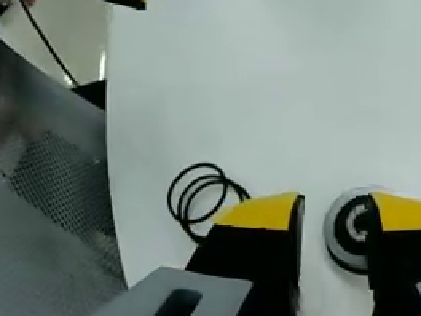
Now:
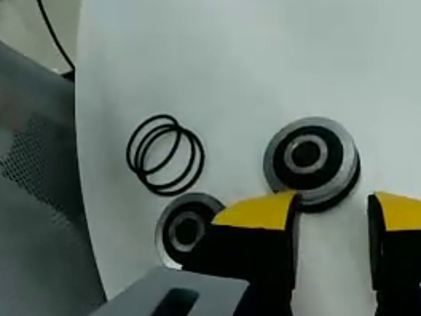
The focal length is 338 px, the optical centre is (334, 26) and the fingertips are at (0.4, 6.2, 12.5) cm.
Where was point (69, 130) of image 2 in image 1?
[98, 159]
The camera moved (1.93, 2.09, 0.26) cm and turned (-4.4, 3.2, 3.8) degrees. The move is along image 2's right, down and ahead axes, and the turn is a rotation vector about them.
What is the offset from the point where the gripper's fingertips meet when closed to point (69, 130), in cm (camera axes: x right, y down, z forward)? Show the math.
Match in image 1: (98, 159)
Lens distortion: too large to triangulate
Depth by eye: about 21.5 cm
Right of the camera: about -23.0 cm
Down from the camera: about 8.9 cm
Offset = (right, down, depth) - fingertips = (-23.0, 8.9, 21.5) - (0.4, 6.2, 12.5) = (-23.4, 2.7, 9.0) cm
If I closed now, would that point be between the fingertips? no
